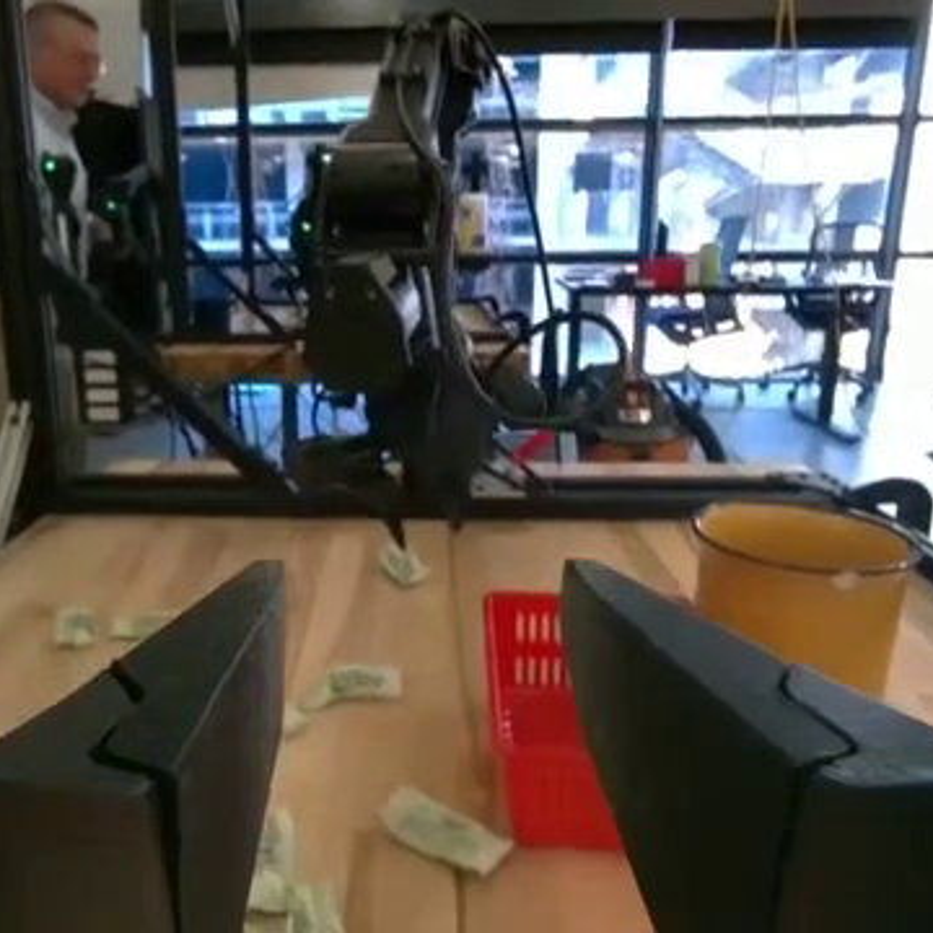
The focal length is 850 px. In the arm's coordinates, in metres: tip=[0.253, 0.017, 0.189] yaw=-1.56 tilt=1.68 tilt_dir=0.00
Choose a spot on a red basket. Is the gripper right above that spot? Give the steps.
Red basket: at (555, 799)
Where the gripper would land: below the image
Offset right in the image ~ 0.060 m
Offset up in the image ~ 0.196 m
Image right, in the arm's axes = (cos(yaw), sin(yaw)) = (cos(-1.56), sin(-1.56)) = (0.011, -1.000)
Image up, in the arm's axes = (-sin(yaw), cos(yaw)) = (1.000, 0.011)
Move = offset right * image right + offset up * image up = 0.060 * (0.011, -1.000) + 0.196 * (1.000, 0.011) = (0.197, -0.058) m
Goal = tip + move = (0.253, 0.017) + (0.197, -0.058) = (0.450, -0.041) m
Distance to move = sqrt(0.197**2 + (-0.058)**2) = 0.205 m
Lined up (within 0.02 m)? 0.205 >= 0.02, so no
